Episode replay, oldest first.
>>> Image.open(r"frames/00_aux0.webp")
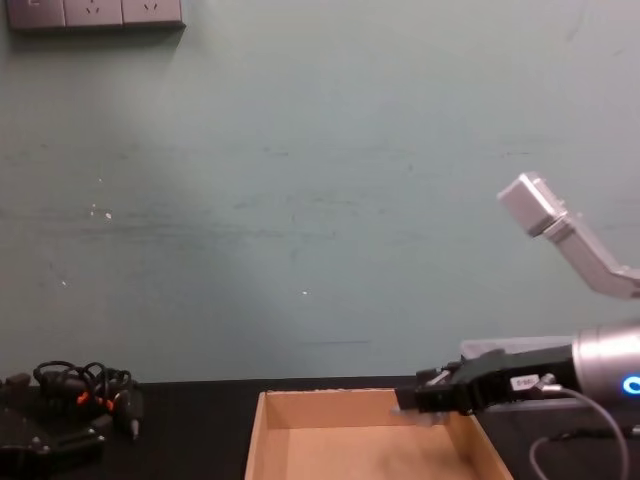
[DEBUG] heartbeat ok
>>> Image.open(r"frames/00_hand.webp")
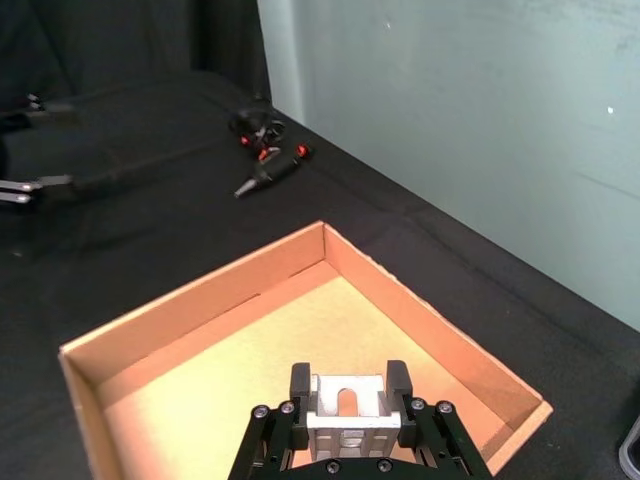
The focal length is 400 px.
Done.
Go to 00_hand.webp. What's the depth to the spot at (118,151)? 50.2 cm
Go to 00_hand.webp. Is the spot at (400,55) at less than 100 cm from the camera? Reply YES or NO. YES
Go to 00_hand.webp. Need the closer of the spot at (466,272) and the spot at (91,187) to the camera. The spot at (466,272)
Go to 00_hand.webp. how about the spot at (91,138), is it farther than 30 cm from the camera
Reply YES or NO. YES
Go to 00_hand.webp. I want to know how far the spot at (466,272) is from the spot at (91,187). 40.5 cm
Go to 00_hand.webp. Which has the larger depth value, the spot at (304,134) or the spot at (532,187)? The spot at (532,187)
